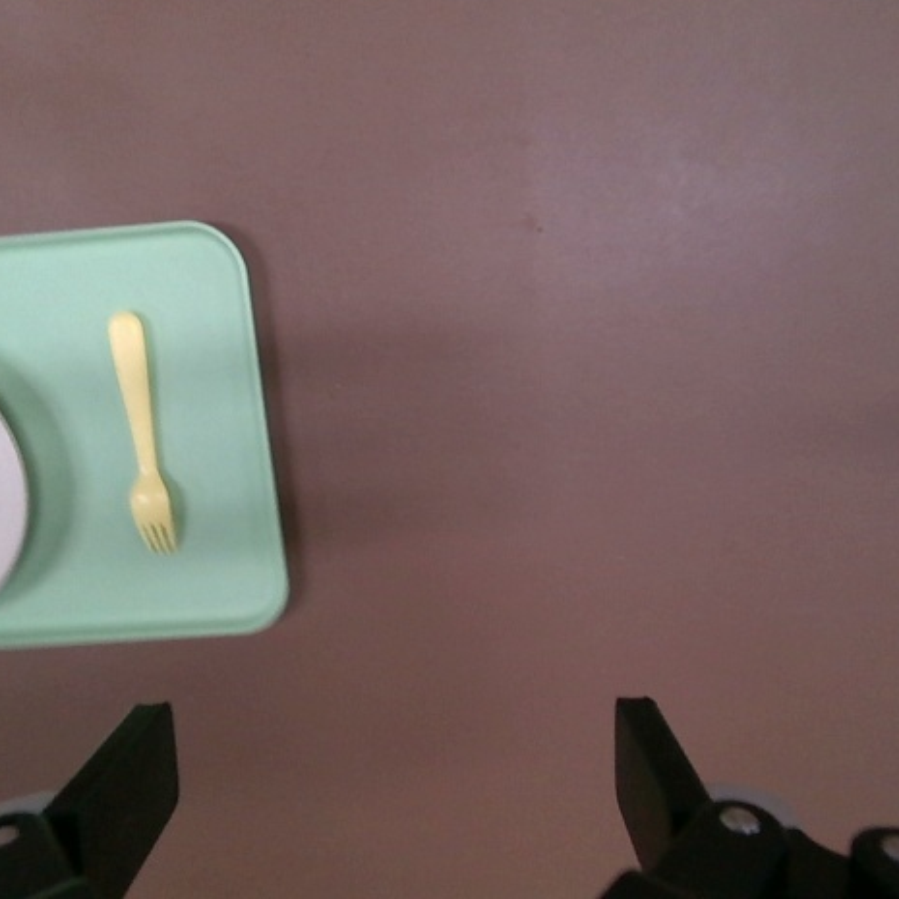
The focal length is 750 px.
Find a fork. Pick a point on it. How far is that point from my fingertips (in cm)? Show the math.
Where the fingertips would meet: pixel (396, 710), depth ≈ 16.4 cm
Fork: pixel (151, 497), depth ≈ 48.3 cm
Ahead = object depth − fingertip depth = 48.3 − 16.4 = 31.9 cm
Right of the fingertips ≈ -17.9 cm
Down from the fingertips ≈ -2.1 cm
Distance = √(ahead² + right² + down²) = √(31.9² + (-17.9)² + (-2.1)²) = 36.6 cm
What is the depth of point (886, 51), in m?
0.417
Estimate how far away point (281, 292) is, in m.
0.458
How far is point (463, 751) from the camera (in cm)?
52.4
